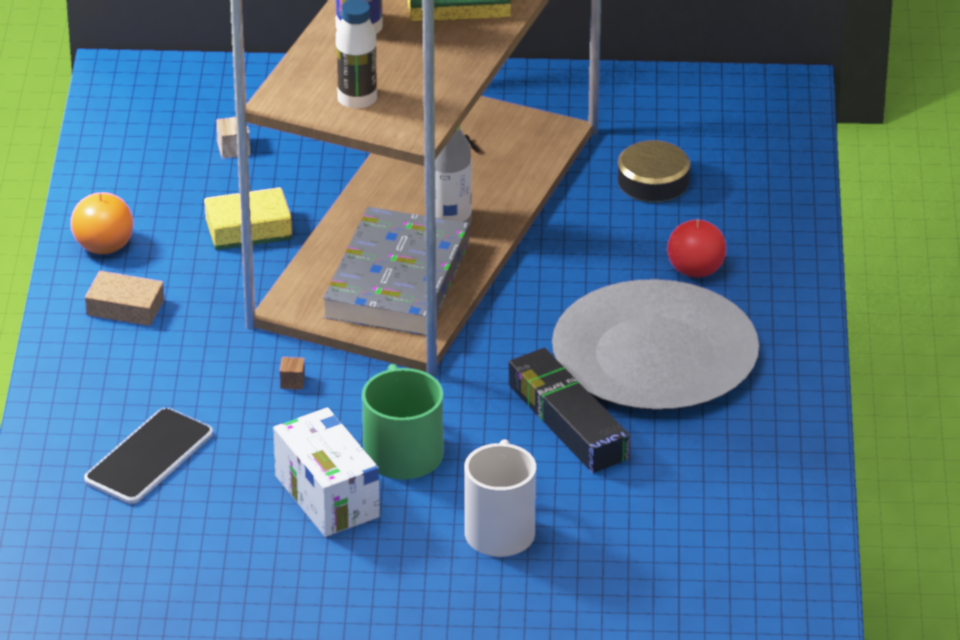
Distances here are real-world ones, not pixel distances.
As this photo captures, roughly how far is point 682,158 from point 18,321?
1446 millimetres

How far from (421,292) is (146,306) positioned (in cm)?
31.1

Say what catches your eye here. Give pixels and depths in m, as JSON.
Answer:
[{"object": "mug", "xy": [500, 499], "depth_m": 4.251}]

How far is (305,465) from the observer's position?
430.9 centimetres

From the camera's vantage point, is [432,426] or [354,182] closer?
[432,426]

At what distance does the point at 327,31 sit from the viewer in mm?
4541

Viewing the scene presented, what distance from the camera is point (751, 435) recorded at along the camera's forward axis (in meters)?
4.456

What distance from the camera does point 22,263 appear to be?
6016 mm

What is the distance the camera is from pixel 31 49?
645.3 centimetres

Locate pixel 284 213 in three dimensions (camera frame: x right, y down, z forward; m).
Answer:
(-0.227, -0.124, 4.716)

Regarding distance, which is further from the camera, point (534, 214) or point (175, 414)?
point (534, 214)

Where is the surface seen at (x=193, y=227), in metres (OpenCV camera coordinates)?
(-0.335, -0.108, 4.752)

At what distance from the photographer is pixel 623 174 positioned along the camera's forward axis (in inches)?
188.42

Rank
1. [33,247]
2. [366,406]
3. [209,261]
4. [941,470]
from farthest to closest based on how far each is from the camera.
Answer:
[33,247]
[941,470]
[209,261]
[366,406]

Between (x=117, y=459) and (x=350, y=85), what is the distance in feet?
1.568

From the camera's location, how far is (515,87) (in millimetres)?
4975

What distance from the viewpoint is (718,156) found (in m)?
4.863

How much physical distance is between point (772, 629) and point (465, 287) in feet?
2.112
